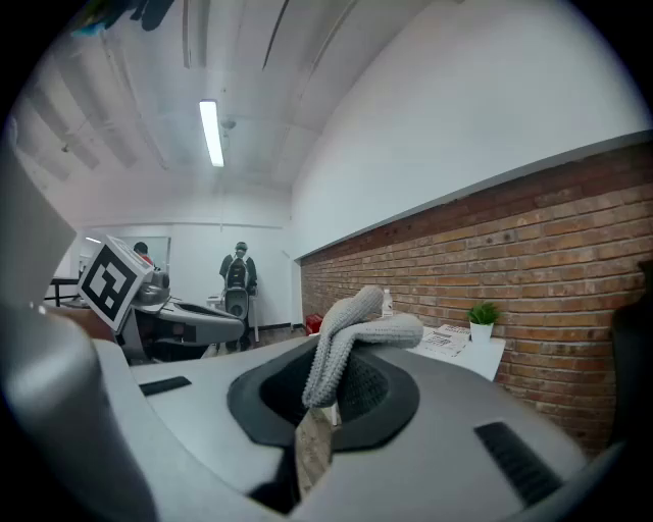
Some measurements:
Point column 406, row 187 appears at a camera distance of 0.77 m.
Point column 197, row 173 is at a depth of 2.41 m.
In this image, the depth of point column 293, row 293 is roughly 3.15 m.
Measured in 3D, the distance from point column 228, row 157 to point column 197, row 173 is 0.94 m.
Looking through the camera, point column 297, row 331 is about 2.81 m away.
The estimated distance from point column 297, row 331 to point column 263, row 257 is 1.64 m.
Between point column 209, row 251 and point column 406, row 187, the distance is 3.22 m.
